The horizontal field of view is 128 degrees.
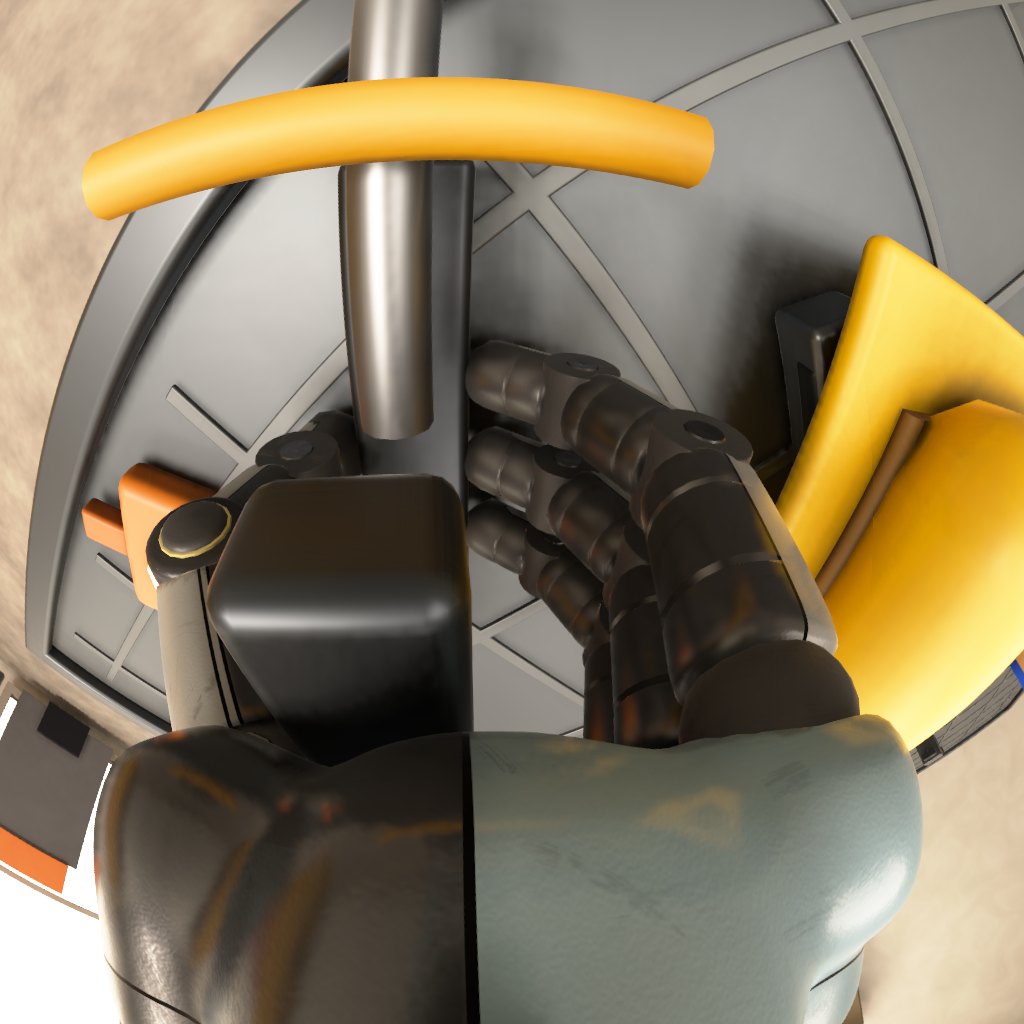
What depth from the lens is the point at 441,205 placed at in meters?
0.098

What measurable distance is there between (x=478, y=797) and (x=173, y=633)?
7.5cm

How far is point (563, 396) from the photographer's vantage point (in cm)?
11.5

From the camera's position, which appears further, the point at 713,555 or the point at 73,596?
the point at 73,596

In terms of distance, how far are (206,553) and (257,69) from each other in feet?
0.432

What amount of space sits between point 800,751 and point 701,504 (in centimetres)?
4.5

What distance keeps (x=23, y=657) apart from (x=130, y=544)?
3.890 m

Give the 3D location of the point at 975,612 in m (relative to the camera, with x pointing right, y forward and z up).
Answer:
(0.143, 0.088, -0.031)

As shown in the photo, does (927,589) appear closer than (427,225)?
No

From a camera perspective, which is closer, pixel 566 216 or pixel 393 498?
pixel 393 498

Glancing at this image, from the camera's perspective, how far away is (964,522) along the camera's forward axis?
0.294ft

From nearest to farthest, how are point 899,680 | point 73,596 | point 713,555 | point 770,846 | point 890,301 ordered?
1. point 770,846
2. point 713,555
3. point 890,301
4. point 899,680
5. point 73,596

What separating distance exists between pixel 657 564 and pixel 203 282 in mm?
164

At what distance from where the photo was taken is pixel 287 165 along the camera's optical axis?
48mm

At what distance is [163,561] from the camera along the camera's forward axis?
0.081 m

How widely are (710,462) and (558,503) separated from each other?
0.055 m

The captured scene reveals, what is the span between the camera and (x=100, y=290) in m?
0.101

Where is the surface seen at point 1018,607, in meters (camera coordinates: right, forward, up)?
(0.155, 0.076, -0.029)

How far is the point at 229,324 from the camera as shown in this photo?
0.430 feet

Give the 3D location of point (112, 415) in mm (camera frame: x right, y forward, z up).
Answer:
(-176, 145, 42)

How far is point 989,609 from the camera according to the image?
0.084 meters

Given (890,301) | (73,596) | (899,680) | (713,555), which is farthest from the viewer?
(73,596)

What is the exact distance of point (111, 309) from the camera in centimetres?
10.6
